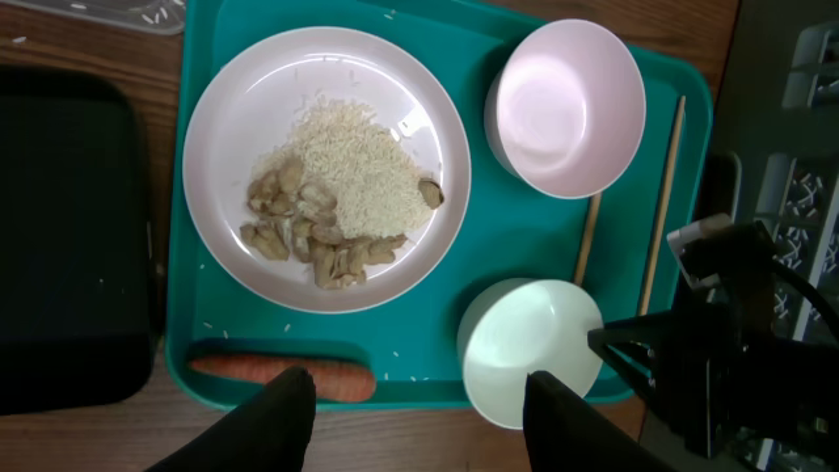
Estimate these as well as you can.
The physical width of the bowl at pixel (566, 102) comes out to 11.4 cm.
The image puts the carrot at a depth of 30.3 cm.
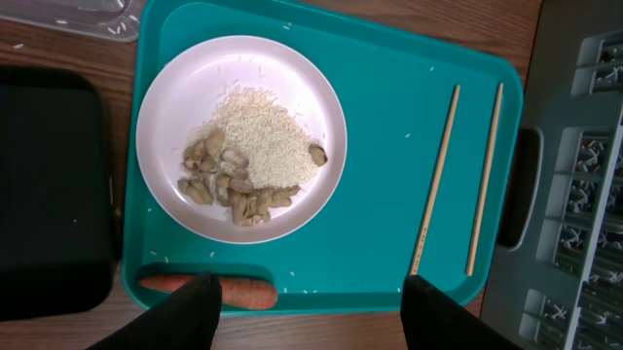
The physical width of the white plate comes out to 18.5 cm.
The image puts the tray at pixel (336, 265) at a depth of 34.8 cm.
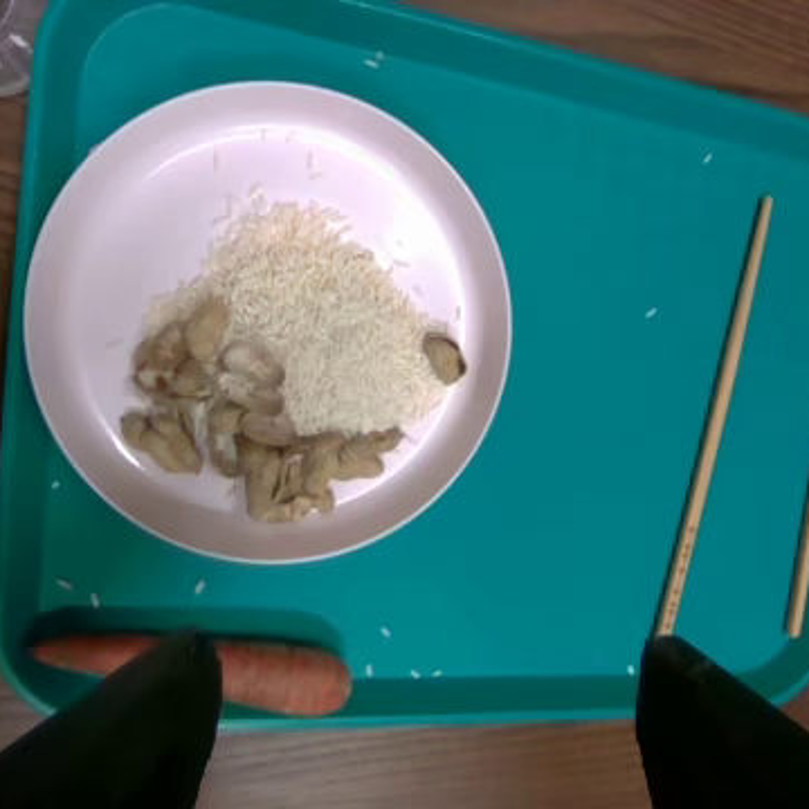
The image puts the tray at pixel (486, 614) at a depth of 34.8 cm.
